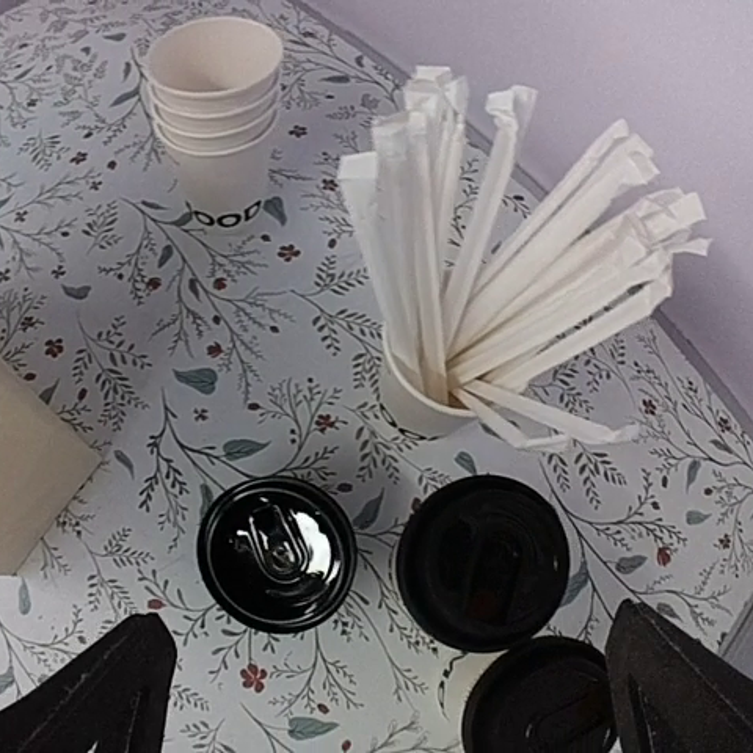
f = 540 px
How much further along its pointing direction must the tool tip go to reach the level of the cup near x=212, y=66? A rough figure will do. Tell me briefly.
Close to 31 cm.
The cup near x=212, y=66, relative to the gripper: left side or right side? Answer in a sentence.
I'd say left.
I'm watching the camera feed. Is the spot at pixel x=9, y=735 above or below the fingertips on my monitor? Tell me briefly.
The spot at pixel x=9, y=735 appears below the fingertips in the camera image.
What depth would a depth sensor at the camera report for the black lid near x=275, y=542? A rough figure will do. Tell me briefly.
Estimated at 29 cm.
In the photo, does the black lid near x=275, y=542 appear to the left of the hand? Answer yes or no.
Yes.
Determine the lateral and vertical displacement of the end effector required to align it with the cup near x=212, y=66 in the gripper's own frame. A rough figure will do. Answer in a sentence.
The gripper should go 12 cm left and 14 cm up.
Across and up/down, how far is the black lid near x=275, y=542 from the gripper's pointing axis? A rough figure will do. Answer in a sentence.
Go 6 cm left and 12 cm down.
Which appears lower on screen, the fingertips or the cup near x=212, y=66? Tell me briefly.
The fingertips are lower in the shot.
